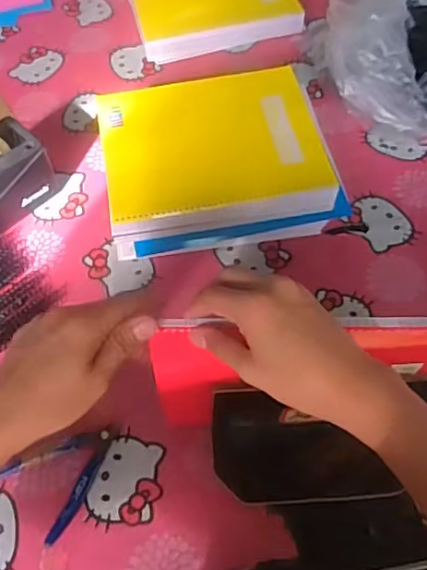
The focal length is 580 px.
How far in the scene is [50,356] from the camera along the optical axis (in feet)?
1.245

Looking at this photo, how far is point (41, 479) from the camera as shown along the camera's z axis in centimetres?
57.6

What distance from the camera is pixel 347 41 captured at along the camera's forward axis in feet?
2.465

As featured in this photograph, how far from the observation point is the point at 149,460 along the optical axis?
1.924ft

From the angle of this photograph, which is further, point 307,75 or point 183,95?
point 307,75

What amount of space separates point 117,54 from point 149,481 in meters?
0.649

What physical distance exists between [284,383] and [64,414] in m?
0.144

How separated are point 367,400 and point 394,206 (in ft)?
1.435

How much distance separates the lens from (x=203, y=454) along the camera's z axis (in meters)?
0.581

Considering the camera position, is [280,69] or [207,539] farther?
[280,69]

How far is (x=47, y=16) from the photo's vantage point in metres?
0.958

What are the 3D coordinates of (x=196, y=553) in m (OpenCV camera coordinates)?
(-0.017, 0.246, 0.548)

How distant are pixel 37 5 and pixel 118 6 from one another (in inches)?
5.78

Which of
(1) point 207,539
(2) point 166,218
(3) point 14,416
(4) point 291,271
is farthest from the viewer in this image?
(4) point 291,271

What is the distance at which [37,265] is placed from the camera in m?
0.699

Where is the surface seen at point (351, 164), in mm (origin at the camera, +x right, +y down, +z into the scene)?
(185, -163, 787)

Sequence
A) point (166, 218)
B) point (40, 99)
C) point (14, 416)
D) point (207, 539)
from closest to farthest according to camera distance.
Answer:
point (14, 416), point (207, 539), point (166, 218), point (40, 99)

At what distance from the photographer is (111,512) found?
564mm

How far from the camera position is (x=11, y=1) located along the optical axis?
983 millimetres

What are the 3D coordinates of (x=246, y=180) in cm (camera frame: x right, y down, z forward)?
(3.6, -11.6, 64.0)

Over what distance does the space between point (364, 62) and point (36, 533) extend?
66.0 cm

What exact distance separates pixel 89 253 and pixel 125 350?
33.1 cm

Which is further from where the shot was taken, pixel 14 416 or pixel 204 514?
pixel 204 514
